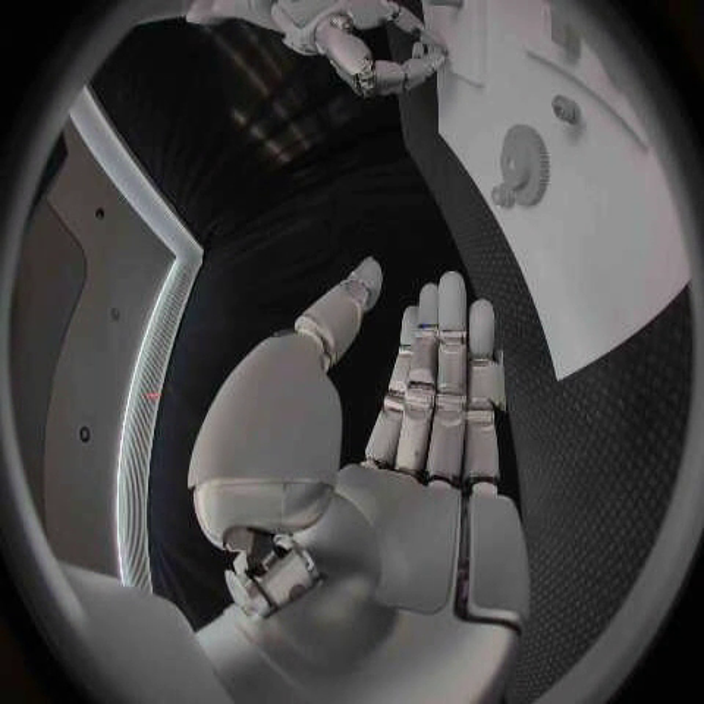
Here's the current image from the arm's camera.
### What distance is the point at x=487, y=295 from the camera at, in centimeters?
26.2

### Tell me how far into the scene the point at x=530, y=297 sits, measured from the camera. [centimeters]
16.0

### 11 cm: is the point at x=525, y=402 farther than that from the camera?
Yes

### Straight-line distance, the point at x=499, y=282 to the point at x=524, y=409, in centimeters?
13.9

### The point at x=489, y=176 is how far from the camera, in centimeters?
17.3

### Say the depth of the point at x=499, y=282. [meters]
0.220

